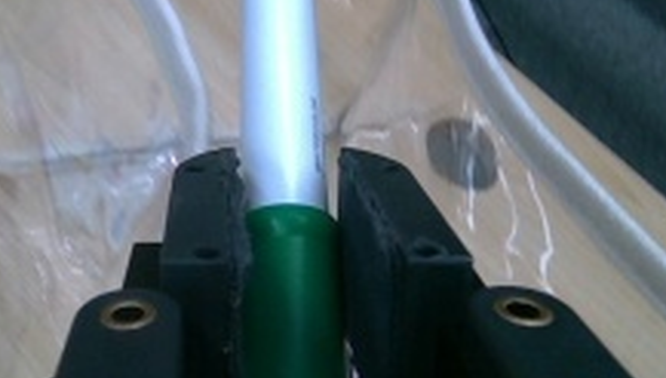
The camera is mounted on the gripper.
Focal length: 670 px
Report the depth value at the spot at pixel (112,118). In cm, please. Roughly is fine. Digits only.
34

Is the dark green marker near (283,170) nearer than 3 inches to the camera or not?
nope

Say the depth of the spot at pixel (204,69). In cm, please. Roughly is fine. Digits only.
37

